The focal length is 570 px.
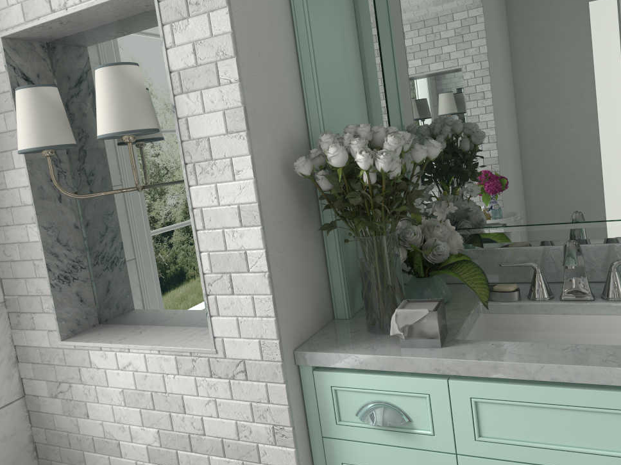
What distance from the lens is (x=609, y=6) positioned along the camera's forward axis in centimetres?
179

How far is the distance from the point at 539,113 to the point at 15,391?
220 cm

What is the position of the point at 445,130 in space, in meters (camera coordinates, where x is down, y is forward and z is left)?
(-0.38, 2.10, -0.50)

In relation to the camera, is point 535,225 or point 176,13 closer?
point 176,13

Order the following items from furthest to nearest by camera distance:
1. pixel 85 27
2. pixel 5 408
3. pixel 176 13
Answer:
pixel 5 408
pixel 85 27
pixel 176 13

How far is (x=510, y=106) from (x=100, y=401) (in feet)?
5.88

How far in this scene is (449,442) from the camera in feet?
5.08

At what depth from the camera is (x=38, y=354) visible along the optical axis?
7.08ft

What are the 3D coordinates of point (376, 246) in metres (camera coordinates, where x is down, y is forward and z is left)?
(0.04, 1.69, -0.20)

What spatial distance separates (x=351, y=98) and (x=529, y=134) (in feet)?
2.09

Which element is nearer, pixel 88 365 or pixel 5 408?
pixel 88 365

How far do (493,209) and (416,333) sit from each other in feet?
2.33

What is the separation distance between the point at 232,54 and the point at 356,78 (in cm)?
72

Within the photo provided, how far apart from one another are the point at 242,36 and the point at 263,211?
0.49 m

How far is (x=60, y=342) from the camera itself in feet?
6.83

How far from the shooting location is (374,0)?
2.12 m

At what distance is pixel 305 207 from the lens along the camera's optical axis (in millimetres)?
1832

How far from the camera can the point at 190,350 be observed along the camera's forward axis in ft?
5.91

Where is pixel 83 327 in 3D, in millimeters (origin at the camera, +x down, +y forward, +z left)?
(361, 2166, 862)

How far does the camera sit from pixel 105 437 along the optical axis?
2.08 meters

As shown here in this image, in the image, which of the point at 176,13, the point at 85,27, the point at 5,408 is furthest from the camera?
the point at 5,408

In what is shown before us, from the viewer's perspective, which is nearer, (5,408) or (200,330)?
(200,330)

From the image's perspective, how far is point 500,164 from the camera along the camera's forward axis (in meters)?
2.03
